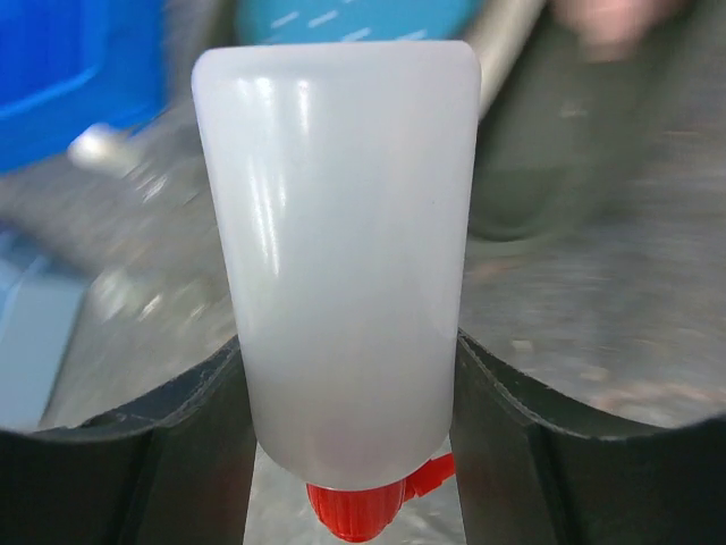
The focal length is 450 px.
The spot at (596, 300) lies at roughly 289 mm from the camera.
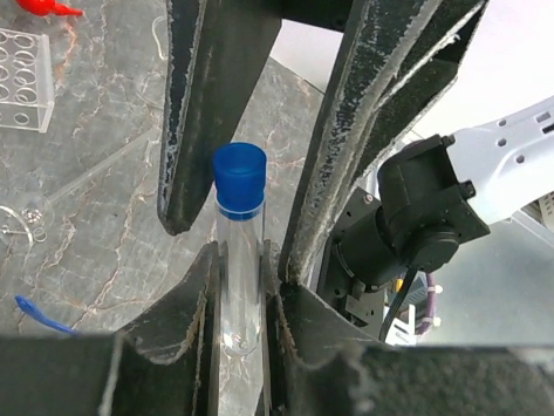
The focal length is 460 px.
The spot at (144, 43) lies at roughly 471 mm from the camera.
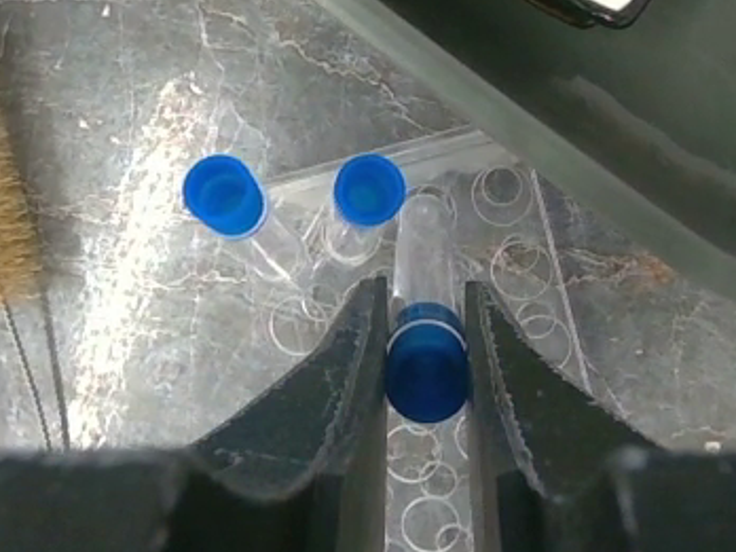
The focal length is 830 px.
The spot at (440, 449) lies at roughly 239 mm from the camera.
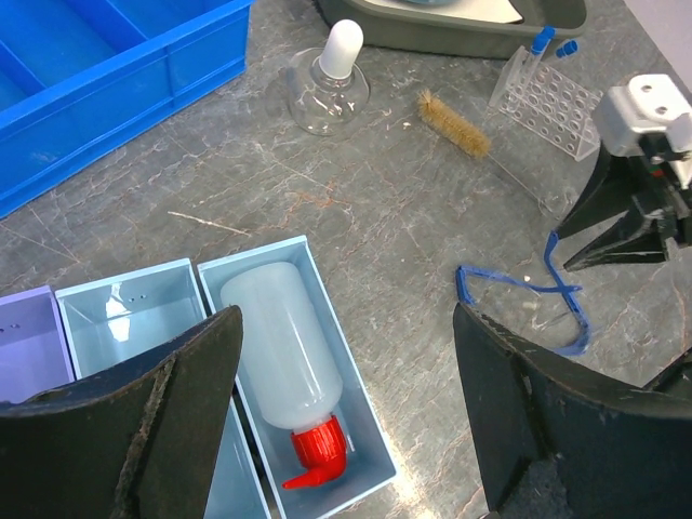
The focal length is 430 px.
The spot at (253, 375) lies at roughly 275 mm from the camera.
